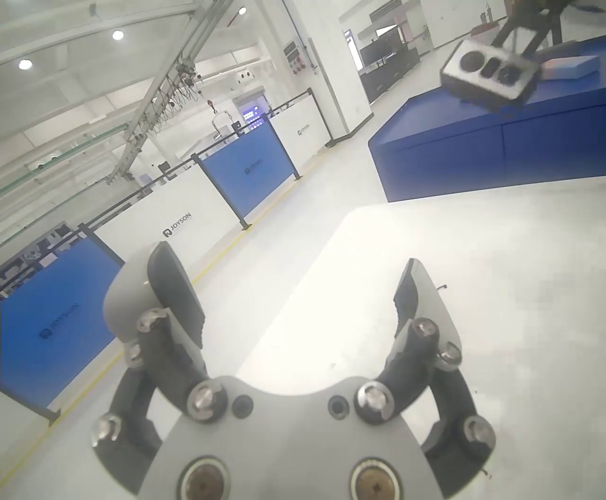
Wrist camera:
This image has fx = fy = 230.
**Question:** Compute the depth of pixel <385, 326> in camera coordinates.
A) 0.71 metres
B) 0.37 metres
**Answer:** B

**Question:** Depth check: is pixel <123, 212> in front of pixel <237, 367> from the camera's point of view?
A) No
B) Yes
**Answer:** A

**Question:** How far off is pixel <507, 234> from whoever took this picture?
A) 0.24 metres
B) 0.16 metres
C) 0.10 metres
D) 0.38 metres
**Answer:** D

**Question:** If you stretched a string from pixel <123, 212> straight to pixel <290, 64>, how long would it be?
A) 3.72 metres
B) 6.92 metres
C) 1.08 metres
D) 2.00 metres
**Answer:** A

